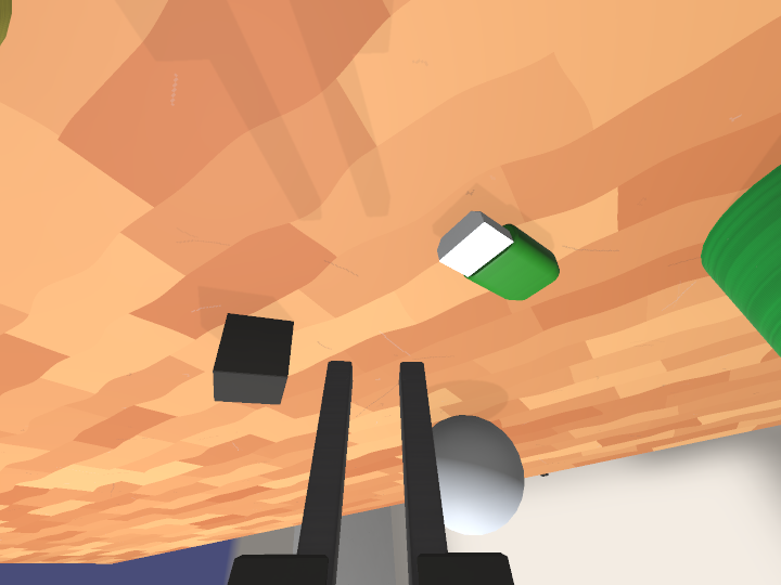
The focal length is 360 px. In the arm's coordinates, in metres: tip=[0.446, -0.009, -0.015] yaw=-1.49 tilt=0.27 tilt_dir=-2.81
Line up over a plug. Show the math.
Plug: at (498, 257)
Where the gripper would land: (370, 269)
Gap right in the picture: about 0.044 m
Gap up in the picture: about 0.018 m
Picture right, in the arm's axes = (cos(yaw), sin(yaw)) = (cos(-1.49), sin(-1.49)) = (0.081, -0.997)
Picture up, in the arm's axes = (-sin(yaw), cos(yaw)) = (0.997, 0.081)
Move = gap right * picture right + gap up * picture up = 0.044 * (0.081, -0.997) + 0.018 * (0.997, 0.081) = (0.022, -0.042) m
Target = tip + move = (0.446, -0.009) + (0.022, -0.042) = (0.468, -0.051) m
Length of the move = sqrt(0.022^2 + (-0.042)^2) = 0.047 m
Lined up before moving (within 0.02 m)? 0.047 >= 0.02, so no
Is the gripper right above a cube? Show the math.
Cube: at (253, 360)
Where the gripper would land: (370, 269)
Gap right in the picture: about -0.047 m
Gap up in the picture: about -0.027 m
Picture right, in the arm's axes = (cos(yaw), sin(yaw)) = (cos(-1.49), sin(-1.49)) = (0.081, -0.997)
Picture up, in the arm's axes = (-sin(yaw), cos(yaw)) = (0.997, 0.081)
Move = gap right * picture right + gap up * picture up = -0.047 * (0.081, -0.997) + (-0.027) * (0.997, 0.081) = (-0.031, 0.045) m
Target = tip + move = (0.446, -0.009) + (-0.031, 0.045) = (0.415, 0.036) m
Length of the move = sqrt((-0.031)^2 + 0.045^2) = 0.055 m
Lined up (within 0.02 m)? 0.055 >= 0.02, so no
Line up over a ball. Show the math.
Ball: at (476, 475)
Where the gripper would land: (370, 269)
Gap right in the picture: about 0.061 m
Gap up in the picture: about -0.131 m
Picture right, in the arm's axes = (cos(yaw), sin(yaw)) = (cos(-1.49), sin(-1.49)) = (0.081, -0.997)
Picture up, in the arm's axes = (-sin(yaw), cos(yaw)) = (0.997, 0.081)
Move = gap right * picture right + gap up * picture up = 0.061 * (0.081, -0.997) + (-0.131) * (0.997, 0.081) = (-0.126, -0.071) m
Target = tip + move = (0.446, -0.009) + (-0.126, -0.071) = (0.320, -0.080) m
Length of the move = sqrt((-0.126)^2 + (-0.071)^2) = 0.145 m
Lined up before moving (within 0.02 m)? 0.145 >= 0.02, so no
